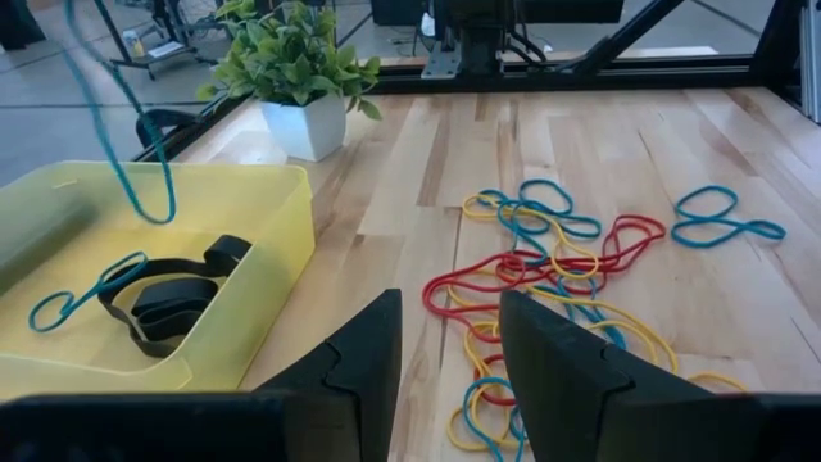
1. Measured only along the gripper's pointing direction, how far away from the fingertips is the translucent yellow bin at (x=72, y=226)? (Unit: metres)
Approximately 0.261 metres
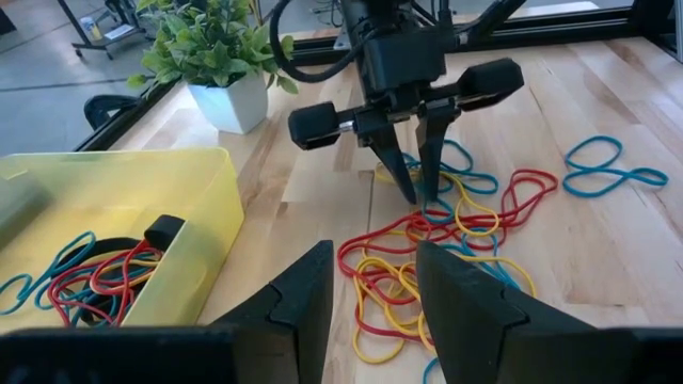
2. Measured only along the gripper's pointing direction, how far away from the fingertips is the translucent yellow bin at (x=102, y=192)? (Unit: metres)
Approximately 0.229 metres
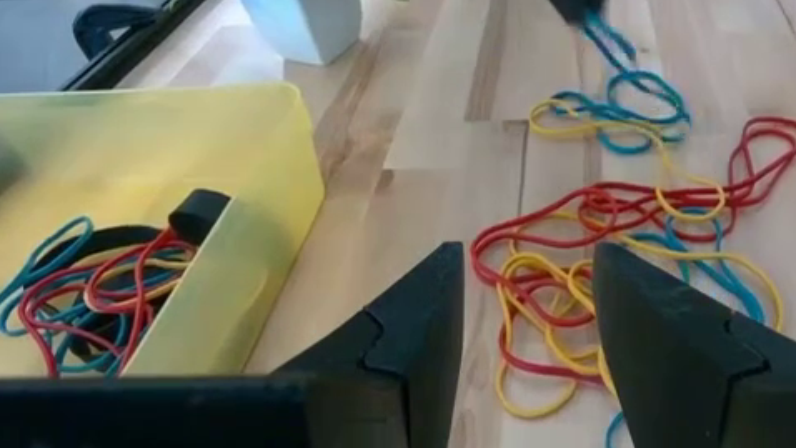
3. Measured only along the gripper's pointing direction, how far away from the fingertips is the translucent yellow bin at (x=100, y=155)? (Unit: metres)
Approximately 0.231 metres
